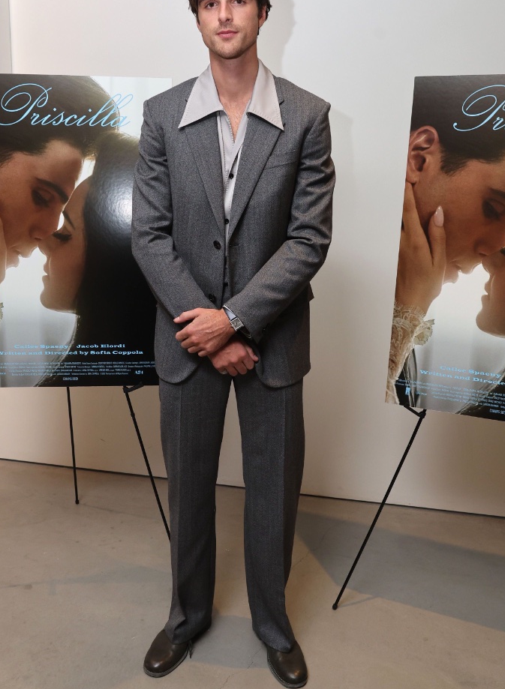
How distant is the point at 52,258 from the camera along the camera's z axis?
7.38 feet

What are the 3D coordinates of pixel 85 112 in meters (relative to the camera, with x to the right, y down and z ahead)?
(-0.52, -0.72, 2.17)

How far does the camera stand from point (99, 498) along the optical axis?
10.1 feet

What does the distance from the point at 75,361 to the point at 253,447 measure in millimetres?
721

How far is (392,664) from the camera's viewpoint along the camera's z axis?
211 centimetres

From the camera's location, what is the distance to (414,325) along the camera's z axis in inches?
83.4

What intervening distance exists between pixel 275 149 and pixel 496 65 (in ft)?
4.24

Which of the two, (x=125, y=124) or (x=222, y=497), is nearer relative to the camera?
(x=125, y=124)

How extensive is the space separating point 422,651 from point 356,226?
5.15 ft

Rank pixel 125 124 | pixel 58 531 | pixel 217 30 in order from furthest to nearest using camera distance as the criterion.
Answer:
pixel 58 531
pixel 125 124
pixel 217 30

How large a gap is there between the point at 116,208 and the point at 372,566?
1.58 m

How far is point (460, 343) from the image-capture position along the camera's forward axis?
6.84 feet

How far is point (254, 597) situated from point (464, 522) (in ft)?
4.18

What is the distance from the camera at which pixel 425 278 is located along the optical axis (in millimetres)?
2075

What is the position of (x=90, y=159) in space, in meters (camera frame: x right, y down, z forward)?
(-0.51, -0.59, 2.20)

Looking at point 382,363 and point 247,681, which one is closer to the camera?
point 247,681

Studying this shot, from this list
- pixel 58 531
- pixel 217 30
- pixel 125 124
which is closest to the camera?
pixel 217 30

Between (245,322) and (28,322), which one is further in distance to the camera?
(28,322)

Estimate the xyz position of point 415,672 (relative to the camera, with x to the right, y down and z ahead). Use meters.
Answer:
(0.47, 0.95, 2.08)

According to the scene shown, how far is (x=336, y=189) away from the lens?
2.83 metres

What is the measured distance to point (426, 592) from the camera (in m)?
2.49

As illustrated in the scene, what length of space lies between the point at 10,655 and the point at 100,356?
3.04ft

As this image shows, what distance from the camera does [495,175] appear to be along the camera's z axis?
194 centimetres
